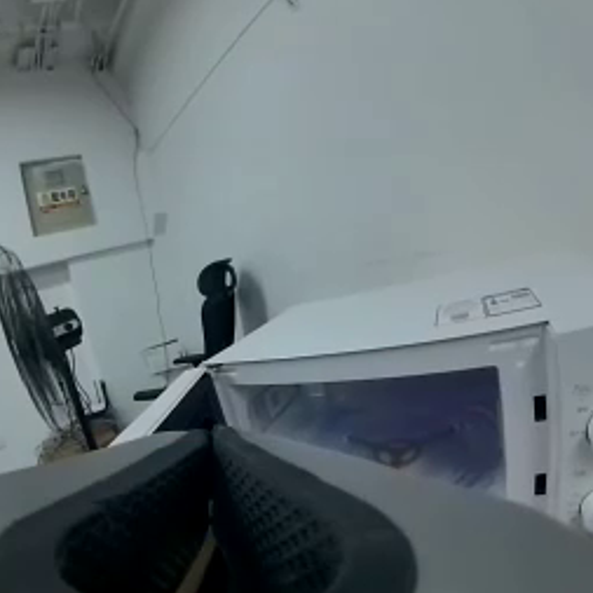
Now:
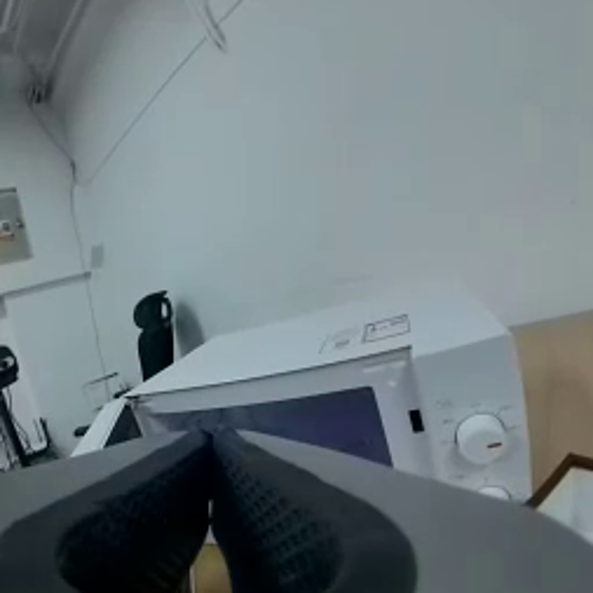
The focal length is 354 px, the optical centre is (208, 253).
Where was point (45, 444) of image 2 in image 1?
[104, 405]
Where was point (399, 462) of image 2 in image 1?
[509, 454]
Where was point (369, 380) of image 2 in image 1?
[494, 359]
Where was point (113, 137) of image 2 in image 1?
[178, 102]
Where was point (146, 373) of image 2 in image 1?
[212, 342]
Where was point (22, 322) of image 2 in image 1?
[85, 286]
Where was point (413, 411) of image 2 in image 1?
[539, 396]
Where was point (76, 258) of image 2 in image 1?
[139, 225]
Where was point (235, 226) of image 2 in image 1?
[306, 193]
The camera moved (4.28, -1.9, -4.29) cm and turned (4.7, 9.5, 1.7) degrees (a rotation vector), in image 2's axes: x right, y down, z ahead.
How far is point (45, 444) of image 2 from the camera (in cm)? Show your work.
Same point in image 1: (104, 405)
Lens distortion: too large to triangulate
Estimated depth ≈ 232.8 cm
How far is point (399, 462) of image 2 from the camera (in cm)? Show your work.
Same point in image 1: (509, 454)
Lens distortion: too large to triangulate
Estimated depth ≈ 30.6 cm
